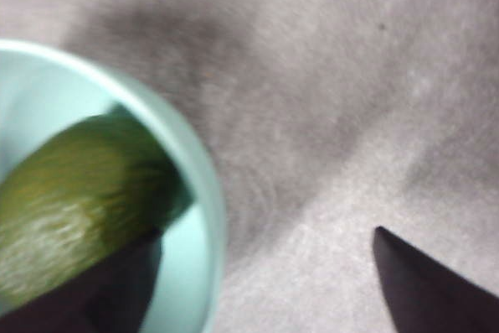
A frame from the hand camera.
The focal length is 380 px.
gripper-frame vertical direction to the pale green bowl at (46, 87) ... up
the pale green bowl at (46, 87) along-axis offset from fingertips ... 2.1 centimetres
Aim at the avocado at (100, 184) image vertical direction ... up
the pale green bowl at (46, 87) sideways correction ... left by 7.4 centimetres
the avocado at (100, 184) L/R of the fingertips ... left
